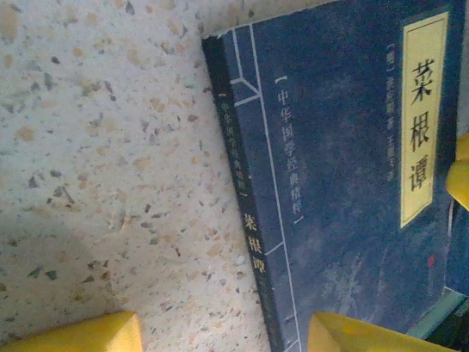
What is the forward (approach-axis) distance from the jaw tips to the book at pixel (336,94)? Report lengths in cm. 4.7 centimetres along the approach axis.
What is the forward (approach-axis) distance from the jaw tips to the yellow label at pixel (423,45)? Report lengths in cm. 8.5 centimetres along the approach axis.
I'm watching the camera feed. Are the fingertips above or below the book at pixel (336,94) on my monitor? The fingertips appear below the book at pixel (336,94) in the image.
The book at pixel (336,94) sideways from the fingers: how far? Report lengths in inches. From here, 1.4 inches right.
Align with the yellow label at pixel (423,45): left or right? That's right.
